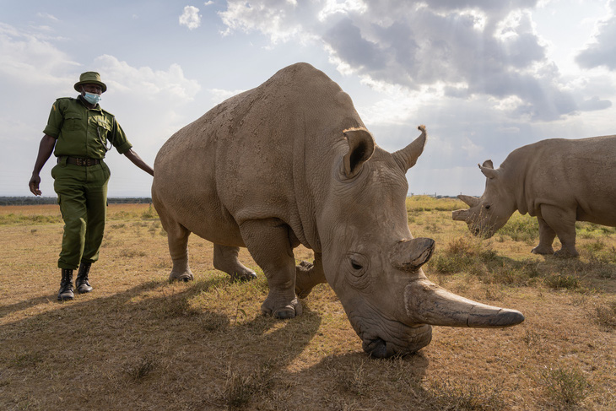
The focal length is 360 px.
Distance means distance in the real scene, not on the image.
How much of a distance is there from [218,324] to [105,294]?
2.14 metres

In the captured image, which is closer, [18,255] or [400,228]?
[400,228]

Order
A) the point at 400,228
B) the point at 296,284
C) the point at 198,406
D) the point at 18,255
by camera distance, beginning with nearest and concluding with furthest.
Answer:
the point at 198,406 < the point at 400,228 < the point at 296,284 < the point at 18,255

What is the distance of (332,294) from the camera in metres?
4.35

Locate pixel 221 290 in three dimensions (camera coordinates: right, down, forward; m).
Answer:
(-1.04, 1.02, 4.32)

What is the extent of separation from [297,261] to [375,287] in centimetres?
445

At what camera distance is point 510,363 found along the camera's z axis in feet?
8.39

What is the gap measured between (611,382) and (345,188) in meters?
2.13

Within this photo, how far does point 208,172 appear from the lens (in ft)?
12.8

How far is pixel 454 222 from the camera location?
1570 centimetres

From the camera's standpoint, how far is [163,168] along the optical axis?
4594 mm

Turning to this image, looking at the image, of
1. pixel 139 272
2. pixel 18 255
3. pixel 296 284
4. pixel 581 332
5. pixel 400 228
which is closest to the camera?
pixel 400 228

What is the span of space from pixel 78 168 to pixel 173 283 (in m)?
1.94

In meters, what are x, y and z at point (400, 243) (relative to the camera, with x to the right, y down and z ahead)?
(0.59, 0.24, 2.29)

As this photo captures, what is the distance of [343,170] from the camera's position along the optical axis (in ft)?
8.79

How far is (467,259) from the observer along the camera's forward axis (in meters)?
5.96

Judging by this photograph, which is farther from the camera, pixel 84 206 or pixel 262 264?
pixel 84 206

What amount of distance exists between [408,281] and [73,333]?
9.74 feet

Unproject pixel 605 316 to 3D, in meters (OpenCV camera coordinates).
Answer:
(2.73, 1.01, 3.30)

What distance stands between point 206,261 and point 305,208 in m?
4.60

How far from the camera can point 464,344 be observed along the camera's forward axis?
286cm

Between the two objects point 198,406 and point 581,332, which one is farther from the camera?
point 581,332

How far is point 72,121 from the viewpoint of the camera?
4363 millimetres
